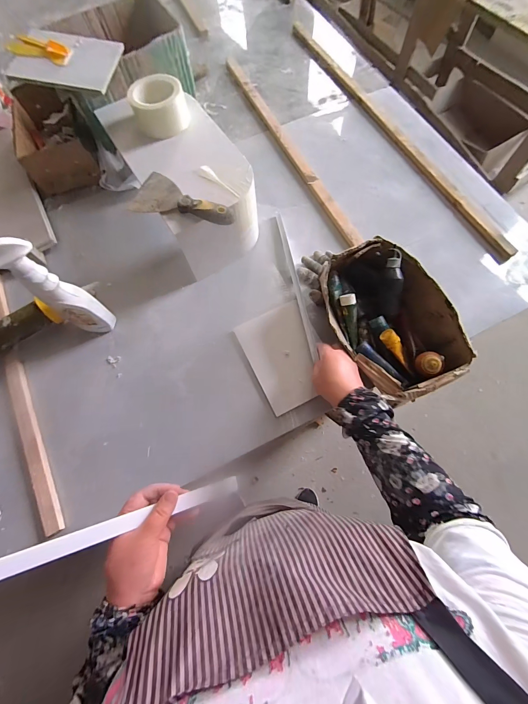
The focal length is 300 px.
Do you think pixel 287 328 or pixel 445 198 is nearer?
pixel 287 328

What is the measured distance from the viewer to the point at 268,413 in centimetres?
57.1

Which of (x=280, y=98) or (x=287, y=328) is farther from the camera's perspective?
(x=280, y=98)

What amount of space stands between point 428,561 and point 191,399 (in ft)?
1.458

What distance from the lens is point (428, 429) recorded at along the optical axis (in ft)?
4.522

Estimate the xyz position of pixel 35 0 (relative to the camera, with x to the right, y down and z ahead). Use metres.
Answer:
(-0.820, -1.261, 1.100)

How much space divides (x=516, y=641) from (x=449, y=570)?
6.5 centimetres

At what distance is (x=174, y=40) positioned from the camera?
2.066 feet

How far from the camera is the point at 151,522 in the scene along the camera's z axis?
36.2cm

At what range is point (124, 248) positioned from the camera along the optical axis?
2.363ft

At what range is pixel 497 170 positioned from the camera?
1.615m

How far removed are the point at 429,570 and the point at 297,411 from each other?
317 millimetres

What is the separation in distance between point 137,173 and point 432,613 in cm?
75.4

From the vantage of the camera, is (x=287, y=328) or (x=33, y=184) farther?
(x=33, y=184)

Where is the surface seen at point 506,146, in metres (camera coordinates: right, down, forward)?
(1.287, -1.089, 1.560)

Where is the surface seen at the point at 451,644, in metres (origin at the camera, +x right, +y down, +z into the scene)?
(0.131, 0.205, 0.207)

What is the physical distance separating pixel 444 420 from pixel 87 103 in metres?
1.622

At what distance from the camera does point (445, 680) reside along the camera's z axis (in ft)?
0.618

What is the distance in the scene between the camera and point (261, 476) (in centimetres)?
132.3

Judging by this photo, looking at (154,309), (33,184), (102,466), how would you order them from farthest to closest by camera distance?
(33,184) > (154,309) > (102,466)

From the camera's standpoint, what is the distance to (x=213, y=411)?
23.02 inches

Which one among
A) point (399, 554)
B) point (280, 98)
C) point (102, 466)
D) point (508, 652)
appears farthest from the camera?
point (280, 98)

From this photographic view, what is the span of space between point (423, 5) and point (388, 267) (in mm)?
1601
